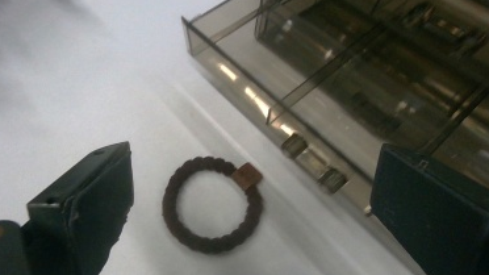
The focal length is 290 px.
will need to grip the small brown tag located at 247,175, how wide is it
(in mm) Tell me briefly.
The small brown tag located at 247,175 is approximately 15mm in width.
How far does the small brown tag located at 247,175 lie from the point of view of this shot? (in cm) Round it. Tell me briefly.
The small brown tag located at 247,175 sits 18cm from the camera.
